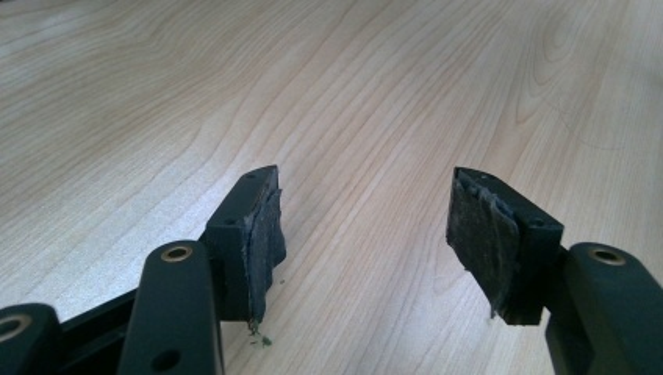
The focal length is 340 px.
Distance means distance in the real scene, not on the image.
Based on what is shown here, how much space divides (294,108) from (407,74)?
0.076m

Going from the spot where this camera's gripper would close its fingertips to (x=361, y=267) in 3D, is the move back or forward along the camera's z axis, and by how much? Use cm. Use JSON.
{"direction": "forward", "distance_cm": 3.8}

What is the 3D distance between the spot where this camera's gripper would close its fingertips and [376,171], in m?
0.060

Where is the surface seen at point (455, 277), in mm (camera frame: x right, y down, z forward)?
(59, 43, 162)

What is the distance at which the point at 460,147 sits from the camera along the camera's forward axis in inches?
7.56

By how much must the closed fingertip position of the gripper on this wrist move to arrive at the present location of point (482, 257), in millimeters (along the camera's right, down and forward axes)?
(28, 16, -26)

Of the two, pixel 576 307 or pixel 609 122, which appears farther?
pixel 609 122

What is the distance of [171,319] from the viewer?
0.053m

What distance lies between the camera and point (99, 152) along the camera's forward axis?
0.437ft

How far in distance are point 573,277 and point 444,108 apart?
0.151 metres

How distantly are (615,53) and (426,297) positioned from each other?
286 millimetres

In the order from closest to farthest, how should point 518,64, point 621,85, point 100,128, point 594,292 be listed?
point 594,292
point 100,128
point 518,64
point 621,85

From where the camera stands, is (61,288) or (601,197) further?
(601,197)

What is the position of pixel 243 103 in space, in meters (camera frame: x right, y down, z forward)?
(-0.042, -0.040, 0.160)

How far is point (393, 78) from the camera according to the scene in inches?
7.68

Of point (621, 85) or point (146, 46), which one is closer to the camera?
point (146, 46)

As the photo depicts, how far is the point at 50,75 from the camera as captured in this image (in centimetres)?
13.8

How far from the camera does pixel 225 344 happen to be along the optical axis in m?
0.123

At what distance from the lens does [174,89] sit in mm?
152

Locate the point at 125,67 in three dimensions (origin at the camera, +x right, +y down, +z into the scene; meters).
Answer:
(-0.091, -0.053, 0.149)

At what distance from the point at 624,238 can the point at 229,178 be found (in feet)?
0.774

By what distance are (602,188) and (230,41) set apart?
0.797 ft

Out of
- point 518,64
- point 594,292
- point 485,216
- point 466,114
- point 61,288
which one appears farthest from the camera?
point 518,64

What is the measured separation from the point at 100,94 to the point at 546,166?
241mm

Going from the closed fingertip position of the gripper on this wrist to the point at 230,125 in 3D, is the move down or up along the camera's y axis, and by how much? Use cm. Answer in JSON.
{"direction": "up", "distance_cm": 3.0}

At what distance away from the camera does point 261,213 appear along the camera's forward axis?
0.274 feet

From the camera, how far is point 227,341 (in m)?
0.123
